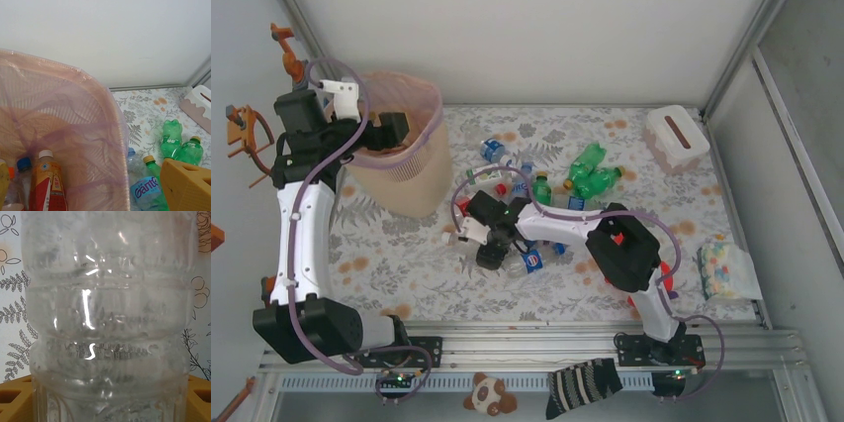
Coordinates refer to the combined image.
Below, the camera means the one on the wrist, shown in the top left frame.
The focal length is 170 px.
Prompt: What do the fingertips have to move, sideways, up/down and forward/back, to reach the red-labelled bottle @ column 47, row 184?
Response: 2.4 in left, then 7.1 in down, then 5.6 in forward.

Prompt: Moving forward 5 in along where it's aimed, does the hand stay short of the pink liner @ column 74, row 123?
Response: Yes.

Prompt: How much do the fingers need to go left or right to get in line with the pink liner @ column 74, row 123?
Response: 0.6 in left.

